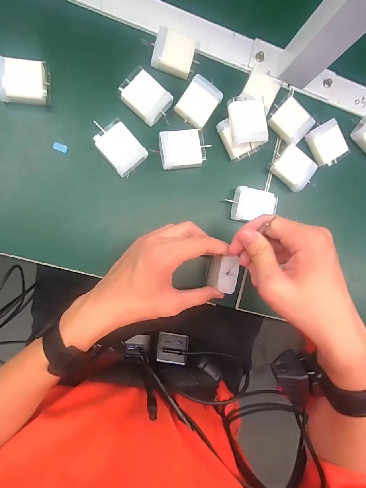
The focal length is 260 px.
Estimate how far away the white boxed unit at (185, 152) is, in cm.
31.2
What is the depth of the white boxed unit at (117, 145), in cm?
30.1
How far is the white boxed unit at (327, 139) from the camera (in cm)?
34.0
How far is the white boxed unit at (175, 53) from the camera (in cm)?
30.7
